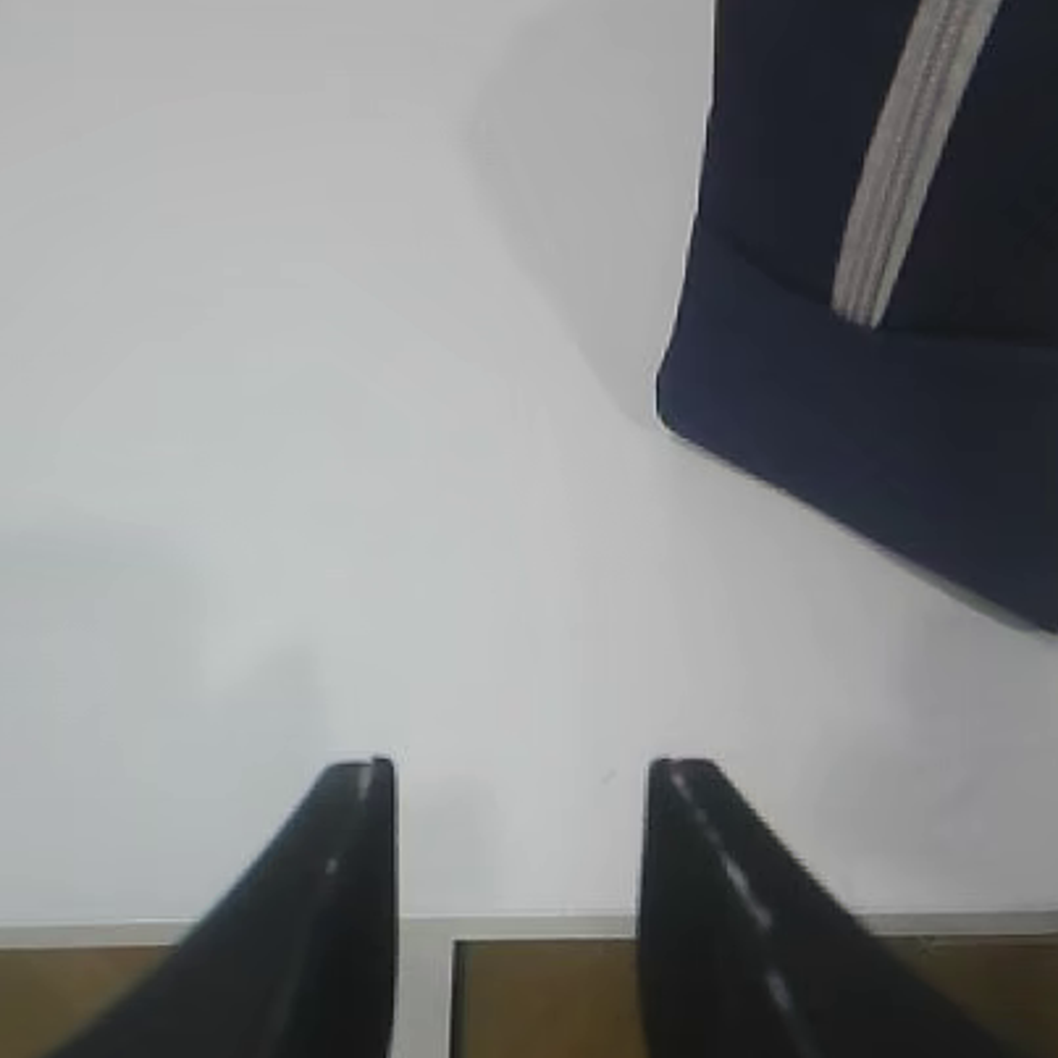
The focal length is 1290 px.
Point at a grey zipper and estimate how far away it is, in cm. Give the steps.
Location: (956, 45)
Opposite edges: (885, 102), (951, 128)
Size in pixels = sqrt((951 - 885)^2 + (128 - 102)^2) = 71 px
Physical size: about 1.3 cm
Depth = focal length * physical size / size in pixels = 1290 * 1.3 / 71 = 23.6 cm
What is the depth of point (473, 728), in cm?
32.2
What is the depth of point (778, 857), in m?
0.098
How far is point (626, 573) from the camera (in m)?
0.347
